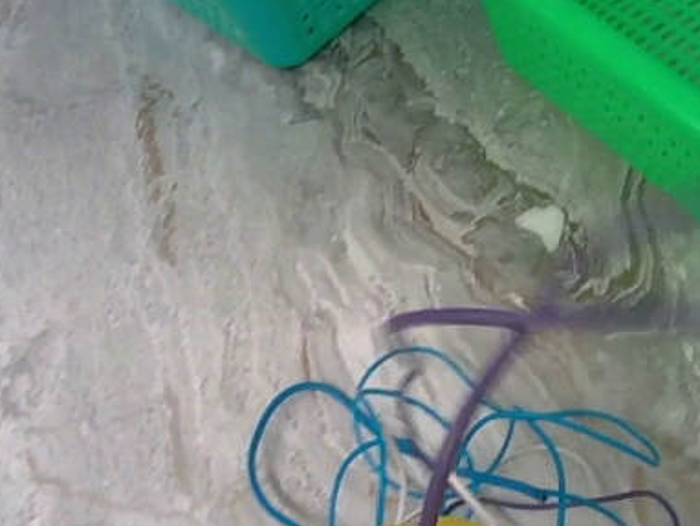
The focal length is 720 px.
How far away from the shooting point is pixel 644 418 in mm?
243

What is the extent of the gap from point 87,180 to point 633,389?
0.272 metres

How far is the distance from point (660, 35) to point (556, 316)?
0.150m

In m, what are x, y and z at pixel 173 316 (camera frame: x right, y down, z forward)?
(-0.075, 0.023, 0.312)

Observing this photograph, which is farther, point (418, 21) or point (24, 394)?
point (418, 21)

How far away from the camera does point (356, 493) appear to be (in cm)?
25.4

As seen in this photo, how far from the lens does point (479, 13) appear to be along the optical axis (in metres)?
0.362

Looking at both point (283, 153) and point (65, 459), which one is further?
point (283, 153)

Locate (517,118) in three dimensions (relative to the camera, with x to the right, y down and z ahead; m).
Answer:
(0.077, -0.066, 0.323)

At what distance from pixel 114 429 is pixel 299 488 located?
0.083 metres

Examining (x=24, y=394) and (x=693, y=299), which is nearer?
(x=693, y=299)

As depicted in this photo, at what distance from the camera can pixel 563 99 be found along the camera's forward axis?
29.5 cm

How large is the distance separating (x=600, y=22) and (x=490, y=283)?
0.361ft

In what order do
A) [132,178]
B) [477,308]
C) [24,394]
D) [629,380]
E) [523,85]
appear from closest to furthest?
[629,380] < [477,308] < [24,394] < [523,85] < [132,178]

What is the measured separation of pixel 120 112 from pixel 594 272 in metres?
0.254

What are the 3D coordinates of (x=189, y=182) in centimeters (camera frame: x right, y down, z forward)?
(-7.5, -3.8, 34.9)

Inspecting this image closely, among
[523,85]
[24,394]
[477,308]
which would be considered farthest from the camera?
[523,85]

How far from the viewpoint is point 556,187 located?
11.79 inches

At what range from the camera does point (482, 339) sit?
0.273m

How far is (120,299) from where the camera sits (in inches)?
12.72

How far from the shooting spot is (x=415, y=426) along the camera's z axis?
0.262 metres

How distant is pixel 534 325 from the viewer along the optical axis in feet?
0.886

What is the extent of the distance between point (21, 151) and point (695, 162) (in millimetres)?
325
